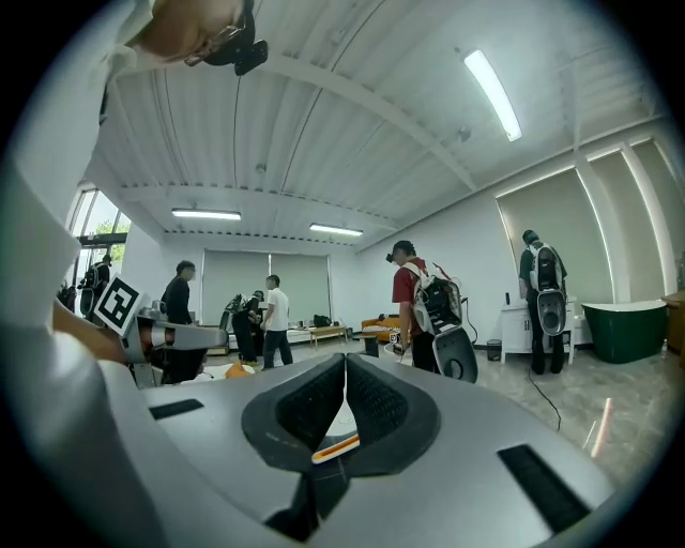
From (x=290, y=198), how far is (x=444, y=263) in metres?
3.170

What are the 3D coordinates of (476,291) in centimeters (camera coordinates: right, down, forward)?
(232.4, 32.7, 240.1)

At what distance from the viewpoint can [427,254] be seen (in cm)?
332.6

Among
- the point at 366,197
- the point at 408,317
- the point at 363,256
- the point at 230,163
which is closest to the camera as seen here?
the point at 408,317

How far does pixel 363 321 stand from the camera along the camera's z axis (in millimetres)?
4245

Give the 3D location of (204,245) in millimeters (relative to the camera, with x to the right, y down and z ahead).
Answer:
(-3660, -720, 3424)

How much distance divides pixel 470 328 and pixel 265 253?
5.101 metres

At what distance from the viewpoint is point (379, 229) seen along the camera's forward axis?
4.326 m

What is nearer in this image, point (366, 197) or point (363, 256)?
point (366, 197)

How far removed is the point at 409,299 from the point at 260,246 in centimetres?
418.4

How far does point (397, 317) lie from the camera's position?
12.855ft

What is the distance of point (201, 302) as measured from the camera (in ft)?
10.679

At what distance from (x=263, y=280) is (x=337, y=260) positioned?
231.4cm

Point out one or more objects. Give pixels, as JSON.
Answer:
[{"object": "orange squeegee handle", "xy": [335, 447]}]

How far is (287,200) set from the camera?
8.443ft

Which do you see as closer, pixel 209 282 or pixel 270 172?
pixel 270 172

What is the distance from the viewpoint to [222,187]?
80.48 inches

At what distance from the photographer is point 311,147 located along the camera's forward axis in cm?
166.1
